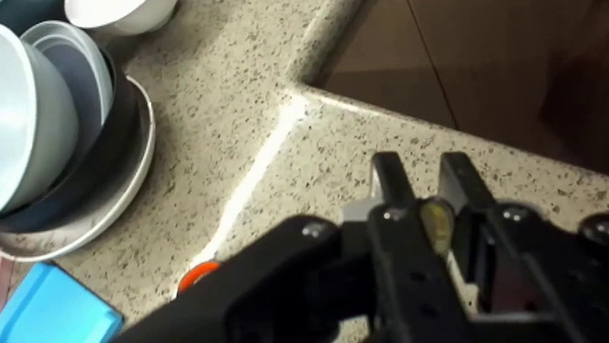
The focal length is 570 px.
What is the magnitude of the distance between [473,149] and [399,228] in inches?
10.71

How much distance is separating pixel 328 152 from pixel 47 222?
216 mm

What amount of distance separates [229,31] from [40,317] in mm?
290

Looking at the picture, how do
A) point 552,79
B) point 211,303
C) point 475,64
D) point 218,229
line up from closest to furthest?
1. point 211,303
2. point 218,229
3. point 475,64
4. point 552,79

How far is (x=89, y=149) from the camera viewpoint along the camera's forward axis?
1.373ft

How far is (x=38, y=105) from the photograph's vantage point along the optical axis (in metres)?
0.395

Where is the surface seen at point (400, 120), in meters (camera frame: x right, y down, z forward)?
(0.070, -0.037, 0.411)

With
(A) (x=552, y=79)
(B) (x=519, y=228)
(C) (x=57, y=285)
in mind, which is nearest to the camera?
(B) (x=519, y=228)

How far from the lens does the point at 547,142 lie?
1249 millimetres

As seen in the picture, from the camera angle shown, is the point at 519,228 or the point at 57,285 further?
the point at 57,285

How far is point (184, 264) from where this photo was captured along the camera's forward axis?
1.418ft

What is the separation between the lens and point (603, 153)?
1193 millimetres

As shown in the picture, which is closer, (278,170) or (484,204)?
(484,204)

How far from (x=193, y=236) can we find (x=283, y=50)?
0.578ft

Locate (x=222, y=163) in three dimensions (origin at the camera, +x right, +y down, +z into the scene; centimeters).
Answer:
(-6.5, -0.7, 46.1)

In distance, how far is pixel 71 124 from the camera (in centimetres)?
43.6

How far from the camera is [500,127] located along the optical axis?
102.7 cm

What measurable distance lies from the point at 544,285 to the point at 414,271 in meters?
0.021

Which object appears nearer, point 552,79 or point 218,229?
point 218,229

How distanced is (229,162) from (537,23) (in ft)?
2.598

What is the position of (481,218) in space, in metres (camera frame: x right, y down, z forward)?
(0.041, 0.011, 0.130)

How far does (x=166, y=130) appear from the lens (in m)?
0.506

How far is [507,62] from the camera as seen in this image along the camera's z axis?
0.953 meters
